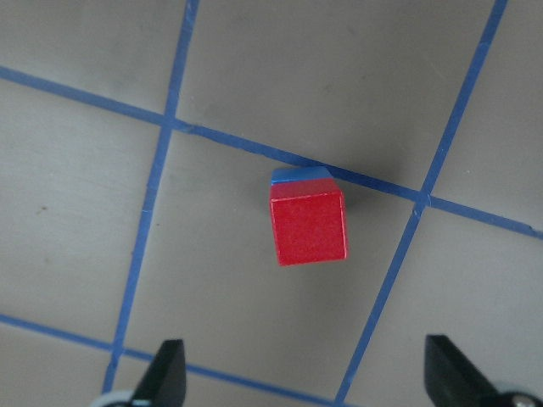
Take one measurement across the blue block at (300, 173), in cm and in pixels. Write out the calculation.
Physical size ≈ 4.6 cm
Endpoints: (272, 177), (327, 170)
Apparent size = √((327 - 272)² + (177 - 170)²) = 55 px
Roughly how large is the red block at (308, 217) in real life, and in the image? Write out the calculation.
Physical size ≈ 5.8 cm
Endpoints: (304, 181), (313, 261)
Apparent size = √((313 - 304)² + (261 - 181)²) = 81 px
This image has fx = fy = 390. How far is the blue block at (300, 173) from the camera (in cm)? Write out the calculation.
Depth = focal length × physical size / apparent size = 390 × 4.6 / 55 = 32.6 cm
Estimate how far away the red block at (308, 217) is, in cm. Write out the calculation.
Depth = focal length × physical size / apparent size = 390 × 5.8 / 81 = 27.9 cm
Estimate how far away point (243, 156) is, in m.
0.35
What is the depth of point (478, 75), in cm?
32.5
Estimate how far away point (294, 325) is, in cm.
38.9
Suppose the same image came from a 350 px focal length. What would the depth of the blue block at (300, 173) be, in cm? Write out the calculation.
Depth = focal length × physical size / apparent size = 350 × 4.6 / 55 = 29.3 cm
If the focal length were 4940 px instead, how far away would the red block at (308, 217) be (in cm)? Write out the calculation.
Depth = focal length × physical size / apparent size = 4940 × 5.8 / 81 = 353.7 cm
